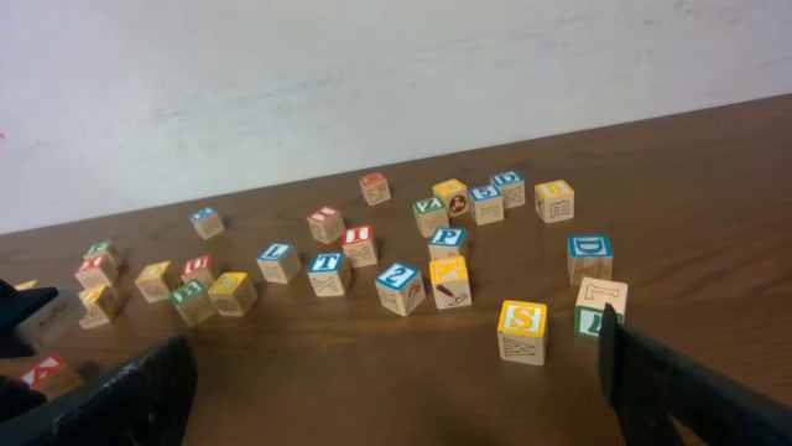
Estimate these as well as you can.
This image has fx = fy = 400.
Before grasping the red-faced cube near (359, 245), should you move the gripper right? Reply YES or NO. NO
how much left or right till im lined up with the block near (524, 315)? To line the gripper up with the block near (524, 315), it needs to move 0.089m right.
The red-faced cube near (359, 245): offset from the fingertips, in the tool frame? The hand-frame displacement from the fingertips to the red-faced cube near (359, 245) is 0.034m left, 0.117m down and 0.283m forward.
